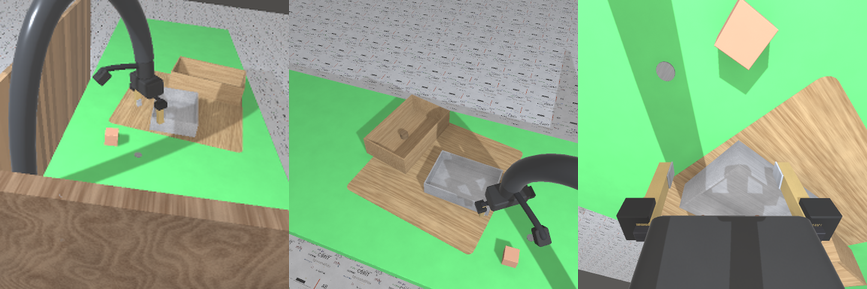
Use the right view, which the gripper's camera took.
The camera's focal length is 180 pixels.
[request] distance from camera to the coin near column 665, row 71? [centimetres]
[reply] roughly 20.3 centimetres
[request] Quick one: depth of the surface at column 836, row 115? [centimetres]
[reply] roughly 23.3 centimetres
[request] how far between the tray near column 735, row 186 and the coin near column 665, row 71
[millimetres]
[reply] roughly 222 millimetres
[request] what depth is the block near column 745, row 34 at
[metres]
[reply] roughly 0.148 metres
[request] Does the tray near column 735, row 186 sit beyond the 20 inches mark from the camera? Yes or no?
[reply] no
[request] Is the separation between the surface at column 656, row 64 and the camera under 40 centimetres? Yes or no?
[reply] yes
